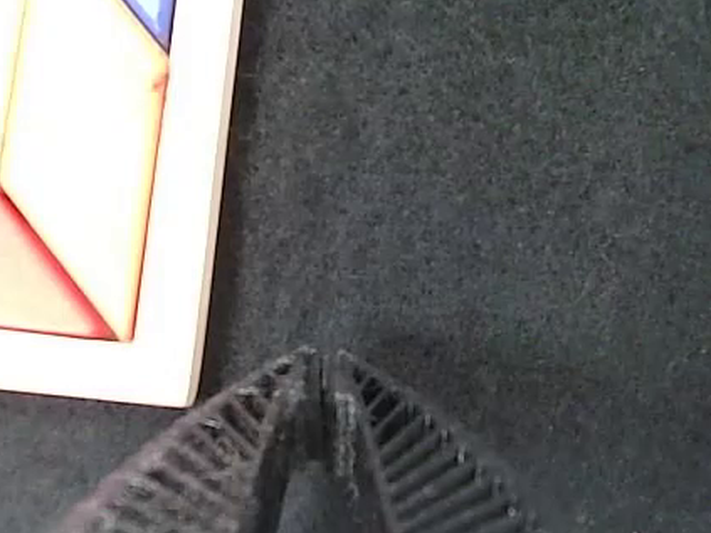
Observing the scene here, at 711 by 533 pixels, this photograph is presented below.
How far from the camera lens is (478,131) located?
14.0cm

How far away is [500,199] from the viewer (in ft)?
0.456

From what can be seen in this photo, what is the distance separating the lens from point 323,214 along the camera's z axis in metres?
0.138

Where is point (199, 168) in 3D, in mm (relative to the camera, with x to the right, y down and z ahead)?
(-28, -17, 136)

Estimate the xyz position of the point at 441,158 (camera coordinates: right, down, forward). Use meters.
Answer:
(0.016, -0.020, 0.139)

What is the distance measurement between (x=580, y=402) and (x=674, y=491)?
23mm

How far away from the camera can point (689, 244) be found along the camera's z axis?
0.139 meters

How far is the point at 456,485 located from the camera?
99mm

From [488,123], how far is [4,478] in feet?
0.347

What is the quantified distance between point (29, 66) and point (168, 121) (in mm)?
27

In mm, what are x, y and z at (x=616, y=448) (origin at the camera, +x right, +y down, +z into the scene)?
(46, 32, 136)

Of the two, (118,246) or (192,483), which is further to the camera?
(118,246)

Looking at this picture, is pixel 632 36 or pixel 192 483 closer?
pixel 192 483

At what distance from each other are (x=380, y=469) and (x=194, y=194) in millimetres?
61

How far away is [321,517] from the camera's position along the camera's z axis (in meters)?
0.133

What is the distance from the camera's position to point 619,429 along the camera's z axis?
0.136 metres

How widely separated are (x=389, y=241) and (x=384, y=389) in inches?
1.23

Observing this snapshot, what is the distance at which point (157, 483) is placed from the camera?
0.324ft

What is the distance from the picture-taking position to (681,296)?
0.454ft

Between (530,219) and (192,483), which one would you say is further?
(530,219)

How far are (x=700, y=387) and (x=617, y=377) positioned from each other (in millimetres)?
15
